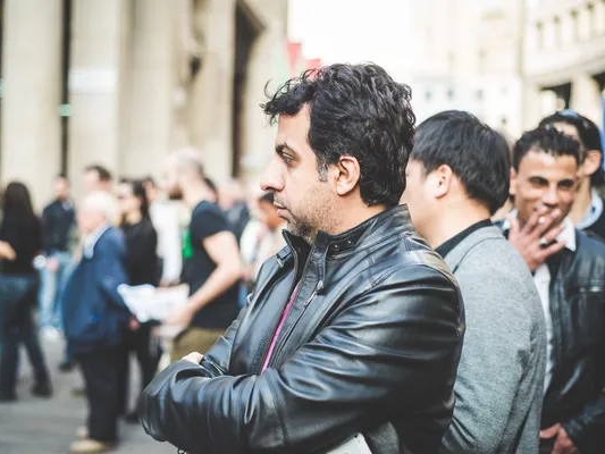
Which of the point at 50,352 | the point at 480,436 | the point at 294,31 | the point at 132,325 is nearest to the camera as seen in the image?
the point at 480,436

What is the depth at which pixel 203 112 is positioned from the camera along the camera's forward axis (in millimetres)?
23119

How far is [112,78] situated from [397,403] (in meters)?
14.9

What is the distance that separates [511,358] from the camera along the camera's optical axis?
2.29 meters

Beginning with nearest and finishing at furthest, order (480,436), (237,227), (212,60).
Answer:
(480,436) < (237,227) < (212,60)

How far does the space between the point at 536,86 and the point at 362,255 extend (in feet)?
161

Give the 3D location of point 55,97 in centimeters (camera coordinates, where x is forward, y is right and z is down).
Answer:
(1535, -464, -244)

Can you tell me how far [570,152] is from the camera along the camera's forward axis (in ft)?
11.2

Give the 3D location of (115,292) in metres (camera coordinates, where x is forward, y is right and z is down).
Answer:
(6.41, -1.47, 0.51)

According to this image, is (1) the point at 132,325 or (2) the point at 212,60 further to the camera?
(2) the point at 212,60

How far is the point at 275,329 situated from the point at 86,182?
7.76 metres

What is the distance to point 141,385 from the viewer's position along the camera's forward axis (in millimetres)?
8114

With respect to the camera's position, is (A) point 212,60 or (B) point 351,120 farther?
(A) point 212,60

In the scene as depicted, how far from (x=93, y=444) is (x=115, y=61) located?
10.7 metres

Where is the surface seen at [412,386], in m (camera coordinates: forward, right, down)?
(1.67, 0.22, 0.32)

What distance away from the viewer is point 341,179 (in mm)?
1848

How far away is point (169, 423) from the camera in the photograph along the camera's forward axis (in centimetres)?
176

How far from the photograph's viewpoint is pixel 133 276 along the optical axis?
7.64 meters

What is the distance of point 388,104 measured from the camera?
1.82 m

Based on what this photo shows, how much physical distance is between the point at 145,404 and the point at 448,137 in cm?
137

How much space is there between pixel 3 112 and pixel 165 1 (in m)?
4.35

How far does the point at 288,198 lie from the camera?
6.21 feet

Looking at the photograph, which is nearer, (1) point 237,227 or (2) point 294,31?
(1) point 237,227
